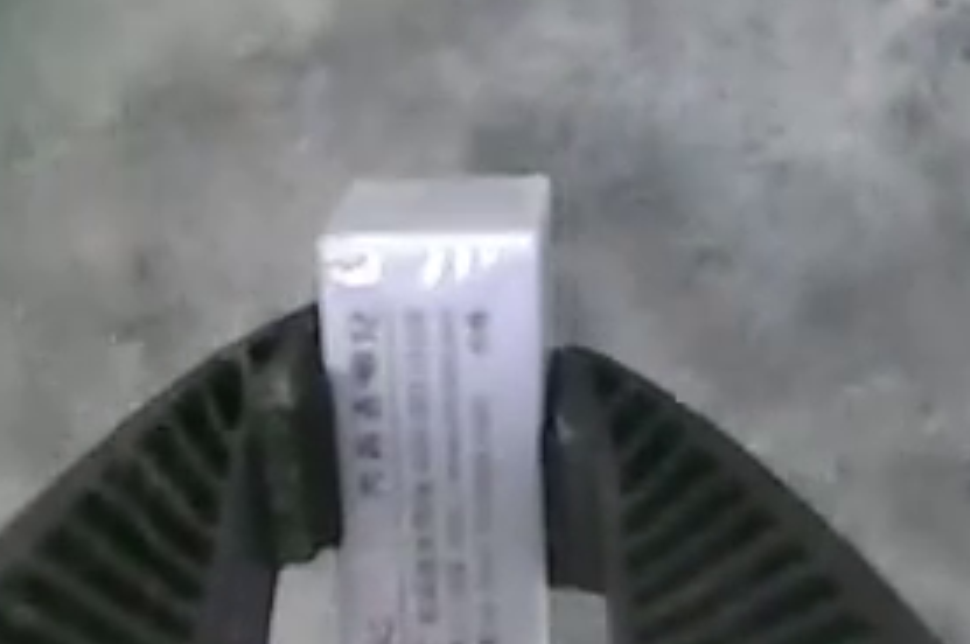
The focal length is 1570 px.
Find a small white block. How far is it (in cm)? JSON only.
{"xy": [435, 614], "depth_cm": 12.6}
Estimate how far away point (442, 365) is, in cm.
12.1
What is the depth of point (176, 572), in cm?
10.2
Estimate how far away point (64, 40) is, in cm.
14.3
